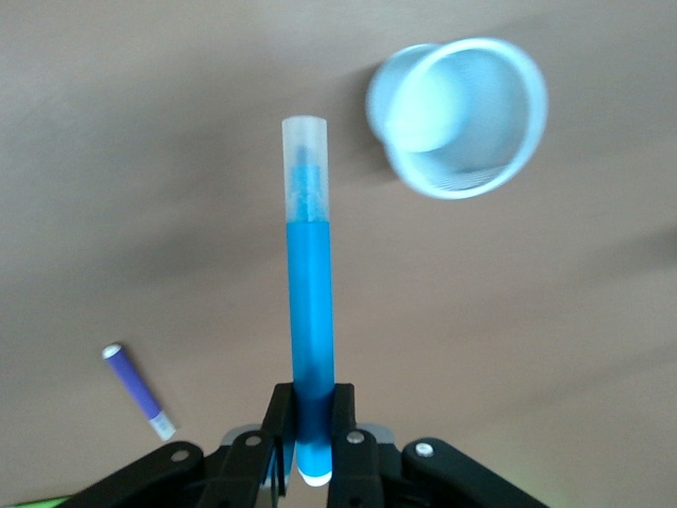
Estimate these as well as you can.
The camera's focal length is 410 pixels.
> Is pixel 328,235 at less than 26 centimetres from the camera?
Yes.
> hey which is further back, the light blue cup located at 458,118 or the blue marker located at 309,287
The light blue cup.
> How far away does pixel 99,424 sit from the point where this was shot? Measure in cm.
45.8 centimetres.
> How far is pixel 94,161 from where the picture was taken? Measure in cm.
32.5 centimetres.
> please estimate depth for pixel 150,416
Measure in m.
0.438 metres.
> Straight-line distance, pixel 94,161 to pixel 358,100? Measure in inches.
8.5 inches.
